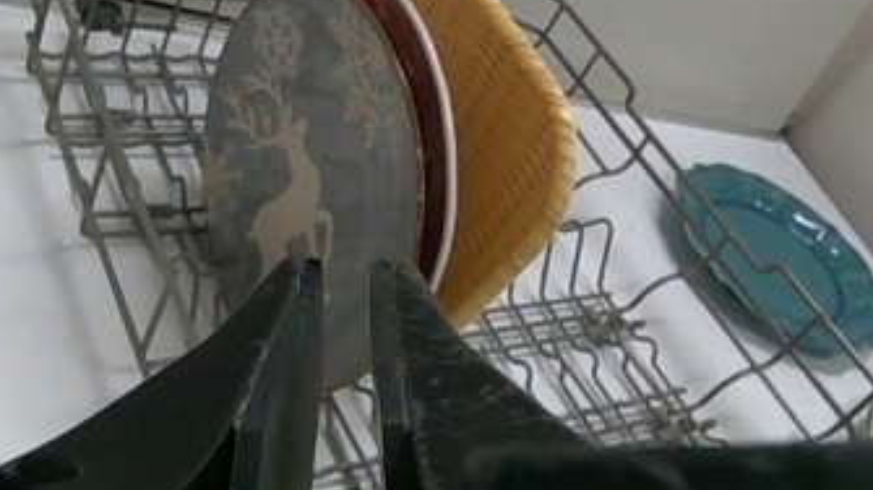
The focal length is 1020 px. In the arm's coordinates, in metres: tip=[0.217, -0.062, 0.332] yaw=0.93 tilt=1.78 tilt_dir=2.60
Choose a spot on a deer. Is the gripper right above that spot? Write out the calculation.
Deer: at (290, 215)
Going straight down, the gripper lands: below the picture
Gap right in the picture ~ 0.052 m
Gap up in the picture ~ 0.282 m
Picture right, in the arm's axes = (cos(yaw), sin(yaw)) = (cos(0.93), sin(0.93)) = (0.598, 0.802)
Picture up, in the arm's axes = (-sin(yaw), cos(yaw)) = (-0.802, 0.598)
Move = gap right * picture right + gap up * picture up = 0.052 * (0.598, 0.802) + 0.282 * (-0.802, 0.598) = (-0.195, 0.210) m
Target = tip + move = (0.217, -0.062) + (-0.195, 0.210) = (0.022, 0.148) m
Length of the move = sqrt((-0.195)**2 + 0.210**2) = 0.287 m
Lined up (within 0.02 m)? 0.287 >= 0.02, so no
